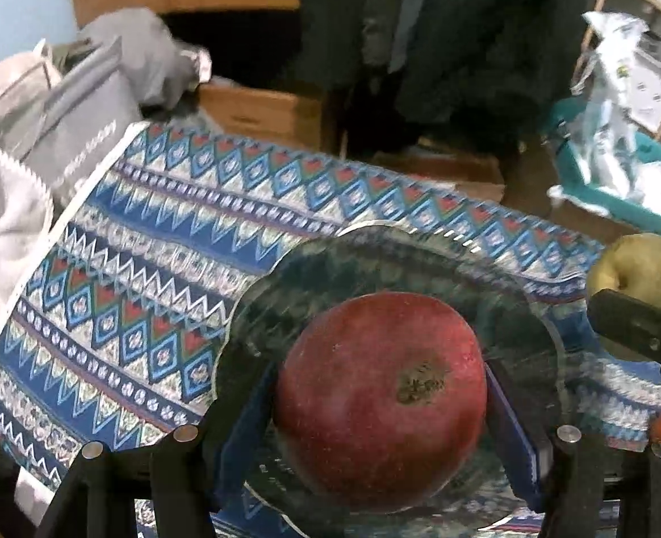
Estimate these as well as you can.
Tell me the distance between the camera and the surface at (496, 394). [m]
=> 0.087 m
Tell me the distance between the camera and the surface at (501, 207). [m]
=> 0.326 m
Tell me the distance between the camera and the surface at (563, 223). [m]
=> 0.480 m
Tell me the distance between the camera and the surface at (445, 160). [m]
=> 0.713 m
Tell me the distance between the camera and the surface at (201, 60). [m]
=> 0.695 m
Tell me the distance between the camera and the surface at (355, 29). [m]
=> 0.447 m
